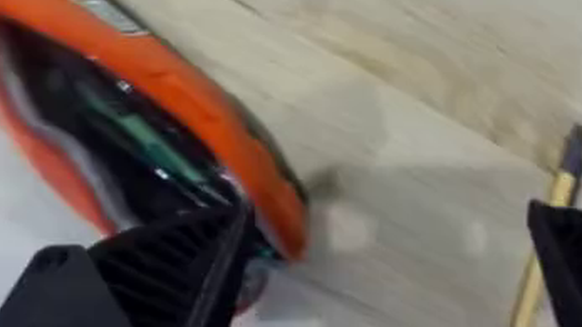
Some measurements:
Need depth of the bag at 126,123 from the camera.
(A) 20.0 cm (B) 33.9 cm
B
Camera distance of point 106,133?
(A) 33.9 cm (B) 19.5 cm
A
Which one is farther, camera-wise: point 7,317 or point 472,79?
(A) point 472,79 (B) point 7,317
A
